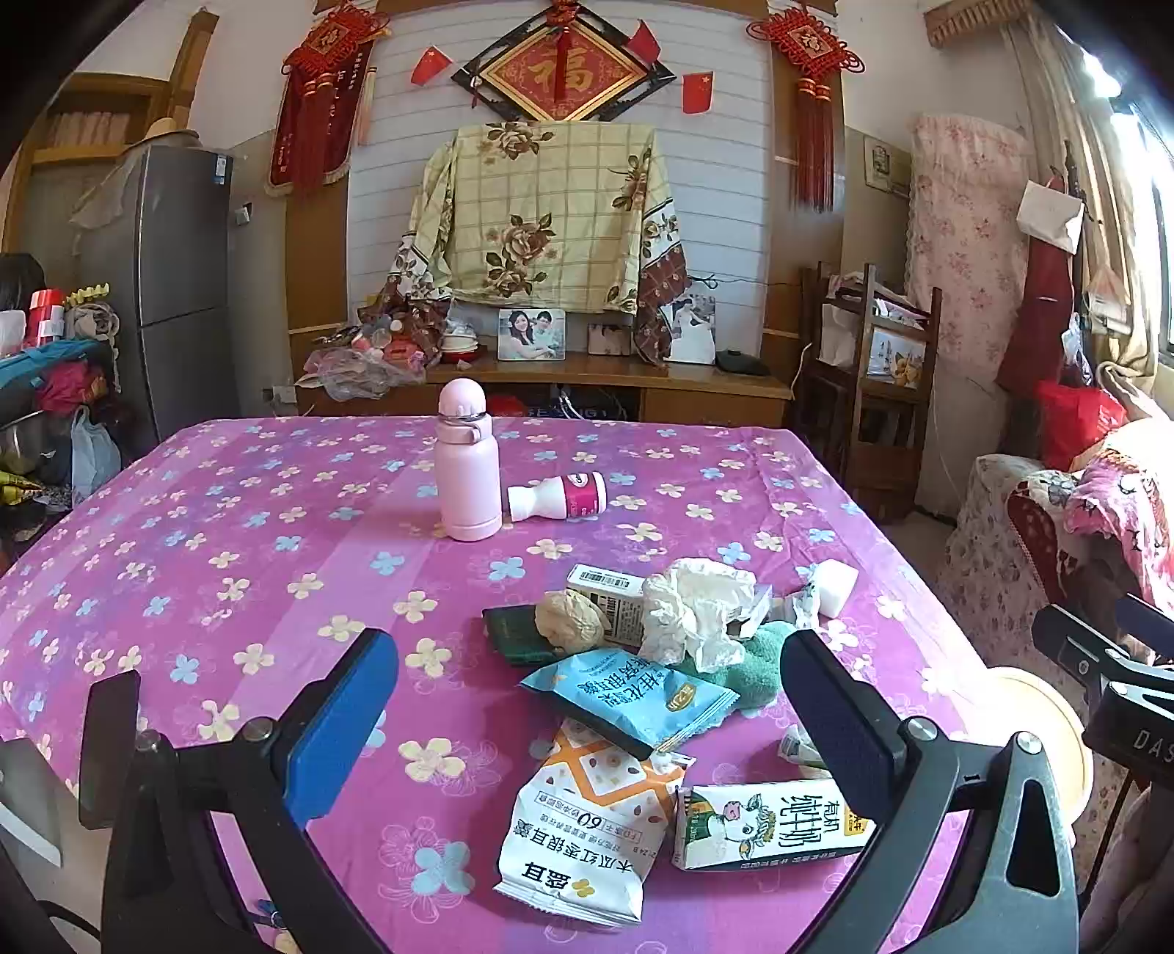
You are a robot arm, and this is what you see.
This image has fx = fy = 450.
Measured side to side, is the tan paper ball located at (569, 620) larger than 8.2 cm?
nope

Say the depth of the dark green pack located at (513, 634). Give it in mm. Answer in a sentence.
The dark green pack located at (513, 634) is at a depth of 325 mm.

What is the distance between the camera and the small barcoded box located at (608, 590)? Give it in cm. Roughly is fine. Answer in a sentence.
The range from the camera to the small barcoded box located at (608, 590) is 33 cm.

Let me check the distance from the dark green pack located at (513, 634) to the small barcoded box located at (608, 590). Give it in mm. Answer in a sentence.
The segment joining the dark green pack located at (513, 634) and the small barcoded box located at (608, 590) has a length of 79 mm.

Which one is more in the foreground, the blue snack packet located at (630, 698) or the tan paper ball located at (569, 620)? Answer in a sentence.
Of the two, the blue snack packet located at (630, 698) and the tan paper ball located at (569, 620), the one nearest the camera is the blue snack packet.

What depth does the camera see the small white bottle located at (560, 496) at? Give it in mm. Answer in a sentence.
In this image, the depth of the small white bottle located at (560, 496) is roughly 499 mm.

